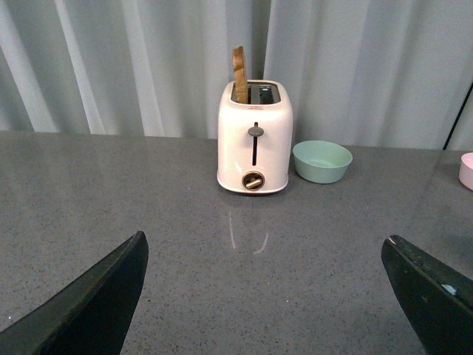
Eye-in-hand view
<question>What distance is the cream toaster from the robot's fingertips (cm)?</question>
<answer>approx 37.3 cm</answer>
